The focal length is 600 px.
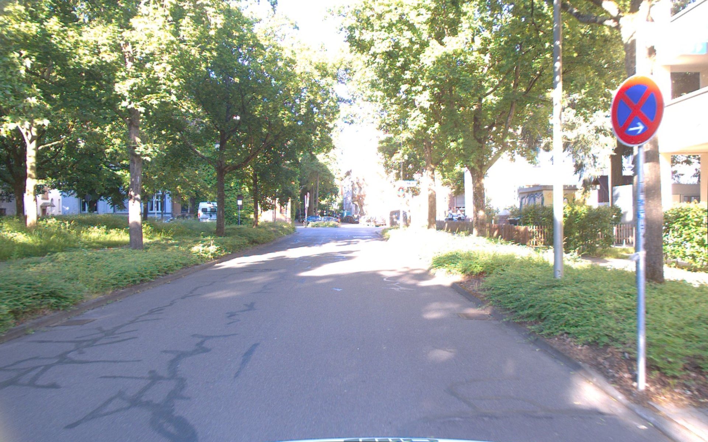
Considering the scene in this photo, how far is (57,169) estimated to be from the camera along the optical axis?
34839 mm

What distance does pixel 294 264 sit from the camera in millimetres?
19767

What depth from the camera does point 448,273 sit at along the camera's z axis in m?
14.9

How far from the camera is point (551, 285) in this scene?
8904 millimetres

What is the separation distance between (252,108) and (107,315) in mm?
15124

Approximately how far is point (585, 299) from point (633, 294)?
57 cm

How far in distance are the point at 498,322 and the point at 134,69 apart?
489 inches

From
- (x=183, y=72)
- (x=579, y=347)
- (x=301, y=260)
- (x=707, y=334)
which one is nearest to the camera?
(x=707, y=334)

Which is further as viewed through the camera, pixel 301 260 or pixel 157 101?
pixel 301 260

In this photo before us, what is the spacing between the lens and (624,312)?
7.01 m

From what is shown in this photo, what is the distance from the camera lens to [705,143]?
67.5ft

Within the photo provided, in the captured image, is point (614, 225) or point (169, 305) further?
point (614, 225)

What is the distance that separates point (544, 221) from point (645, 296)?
20054 millimetres

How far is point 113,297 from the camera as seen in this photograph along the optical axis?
11.7 metres

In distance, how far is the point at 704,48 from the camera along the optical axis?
530 centimetres

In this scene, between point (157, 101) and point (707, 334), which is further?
point (157, 101)

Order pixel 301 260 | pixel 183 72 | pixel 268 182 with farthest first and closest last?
pixel 268 182 > pixel 301 260 > pixel 183 72

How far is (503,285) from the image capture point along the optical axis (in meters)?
10.3

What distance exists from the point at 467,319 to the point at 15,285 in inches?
268

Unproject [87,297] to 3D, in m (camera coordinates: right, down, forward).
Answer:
(-4.88, 1.38, 10.66)

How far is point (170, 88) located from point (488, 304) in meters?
12.1

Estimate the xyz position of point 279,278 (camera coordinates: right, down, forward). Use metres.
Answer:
(-2.06, 1.50, 15.35)

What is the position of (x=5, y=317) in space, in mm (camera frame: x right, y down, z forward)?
(-4857, 1308, 8155)
